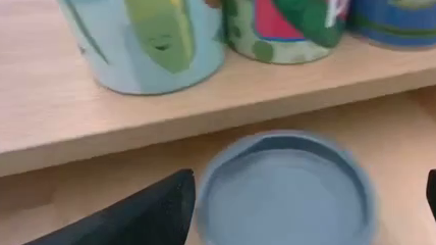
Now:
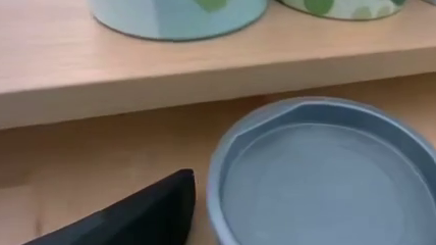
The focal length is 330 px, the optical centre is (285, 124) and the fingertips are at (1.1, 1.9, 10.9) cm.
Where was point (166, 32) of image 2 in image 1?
[146, 90]
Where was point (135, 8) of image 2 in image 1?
[122, 76]
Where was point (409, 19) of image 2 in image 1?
[340, 59]
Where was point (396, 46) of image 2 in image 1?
[329, 84]
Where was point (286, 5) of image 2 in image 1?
[241, 54]
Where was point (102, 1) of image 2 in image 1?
[98, 71]
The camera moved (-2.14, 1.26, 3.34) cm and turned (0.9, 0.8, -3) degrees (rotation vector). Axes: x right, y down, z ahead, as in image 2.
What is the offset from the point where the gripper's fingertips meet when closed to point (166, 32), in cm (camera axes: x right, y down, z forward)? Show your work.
Same point in image 1: (146, 90)
Lens distortion: small
Without the rotation = (146, 90) rotated by (-0.9, -0.8, 3) degrees = (143, 88)
Disparity in y = 88 - 32 = 56 px
Pixels from centre = 88 - 124 = -36 px
Depth = (focal length × move down - pixels from centre × move ahead) / disparity = (330 × 1.26 - (-36) × 3.34) / 56 = (415.8 - (-120.24)) / 56 = 536.04 / 56 = 9.6 cm
Right of the camera = (x - centre x) × depth / focal length = (166 - 285) × 9.6 / 330 = -3.5 cm
Down from the camera = (y - centre y) × depth / focal length = (32 - 124) × 9.6 / 330 = -2.7 cm
Offset = (right, down, depth) - fingertips = (-3.5, -2.7, 9.6) - (1.1, 1.9, 10.9) = (-4.6, -4.6, -1.3) cm
Would closing now pinch that exact spot? no
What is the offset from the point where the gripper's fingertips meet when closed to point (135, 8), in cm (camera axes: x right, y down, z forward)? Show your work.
Same point in image 1: (122, 76)
Lens distortion: small
Without the rotation = (122, 76) rotated by (-0.9, -0.8, 3) degrees = (119, 72)
Disparity in y = 72 - 8 = 64 px
Pixels from centre = 72 - 124 = -52 px
Depth = (focal length × move down - pixels from centre × move ahead) / disparity = (330 × 1.26 - (-52) × 3.34) / 64 = (415.8 - (-173.68)) / 64 = 589.48 / 64 = 9.2 cm
Right of the camera = (x - centre x) × depth / focal length = (135 - 285) × 9.2 / 330 = -4.2 cm
Down from the camera = (y - centre y) × depth / focal length = (8 - 124) × 9.2 / 330 = -3.2 cm
Offset = (right, down, depth) - fingertips = (-4.2, -3.2, 9.2) - (1.1, 1.9, 10.9) = (-5.3, -5.1, -1.7) cm
Would closing now pinch that exact spot? no
